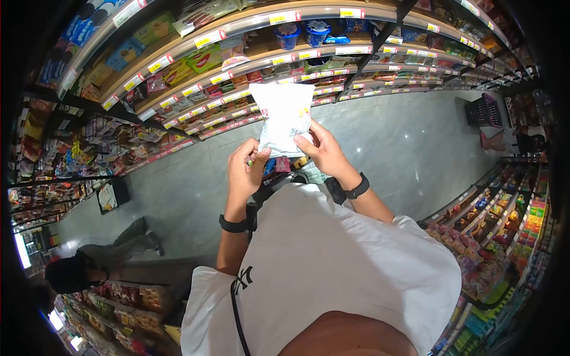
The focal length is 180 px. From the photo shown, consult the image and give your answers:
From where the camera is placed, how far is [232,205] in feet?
1.204

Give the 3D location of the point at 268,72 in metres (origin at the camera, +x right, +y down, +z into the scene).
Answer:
(-0.086, -0.526, 0.802)

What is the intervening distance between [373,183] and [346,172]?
1.365 m

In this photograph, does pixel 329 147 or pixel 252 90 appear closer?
pixel 252 90

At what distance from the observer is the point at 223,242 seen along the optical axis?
38.1 centimetres

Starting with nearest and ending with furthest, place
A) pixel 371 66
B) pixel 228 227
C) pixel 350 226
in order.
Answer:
pixel 350 226 → pixel 228 227 → pixel 371 66

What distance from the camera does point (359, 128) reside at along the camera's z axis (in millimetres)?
1479

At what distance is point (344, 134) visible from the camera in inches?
58.81

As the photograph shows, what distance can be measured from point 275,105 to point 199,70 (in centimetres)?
58.0

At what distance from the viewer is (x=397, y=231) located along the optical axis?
27.2cm

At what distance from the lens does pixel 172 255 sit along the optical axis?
61.71 inches

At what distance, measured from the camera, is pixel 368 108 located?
4.734 ft

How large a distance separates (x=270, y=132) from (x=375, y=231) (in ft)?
0.843

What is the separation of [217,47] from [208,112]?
23.94 inches

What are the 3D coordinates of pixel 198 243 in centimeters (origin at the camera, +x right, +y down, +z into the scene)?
(-87.2, 65.8, 159.1)

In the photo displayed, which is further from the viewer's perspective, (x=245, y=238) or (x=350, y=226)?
(x=245, y=238)

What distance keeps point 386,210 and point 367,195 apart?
7.3cm

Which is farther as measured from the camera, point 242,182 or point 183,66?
point 183,66

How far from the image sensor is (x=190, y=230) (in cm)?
159.5

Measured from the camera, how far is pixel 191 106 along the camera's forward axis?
895mm

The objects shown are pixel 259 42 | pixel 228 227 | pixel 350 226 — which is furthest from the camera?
pixel 259 42

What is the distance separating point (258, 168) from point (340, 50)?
66.2cm

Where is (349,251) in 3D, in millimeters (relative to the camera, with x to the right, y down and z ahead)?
(98, 113, 251)
